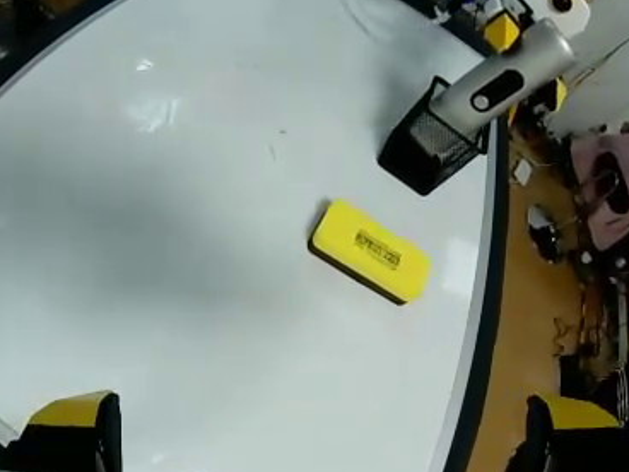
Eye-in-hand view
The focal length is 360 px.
The estimated length of the yellow eraser near x=351, y=240 is 11.3 cm.
